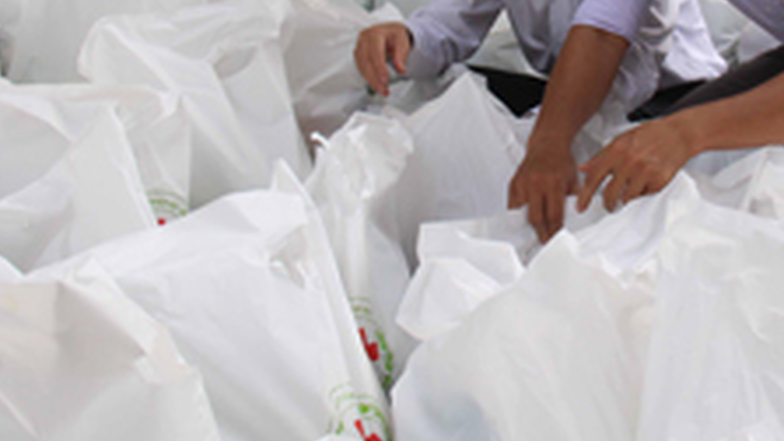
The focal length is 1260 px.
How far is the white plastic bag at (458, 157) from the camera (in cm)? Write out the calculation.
Opposite edges: (381, 224), (513, 118)
True span ~ 23.9 cm
Span in the image = sqrt((513 - 381)**2 + (224 - 118)**2) = 169 px
Distance from the camera = focal length * true span / span in the image = 1260 * 23.9 / 169 = 178.2 cm
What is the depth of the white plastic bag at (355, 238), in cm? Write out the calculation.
Opposite edges: (394, 116), (382, 384)
True span ~ 30.5 cm
Span in the image = sqrt((394 - 382)**2 + (384 - 116)**2) = 268 px
Distance from the camera = focal length * true span / span in the image = 1260 * 30.5 / 268 = 143.4 cm
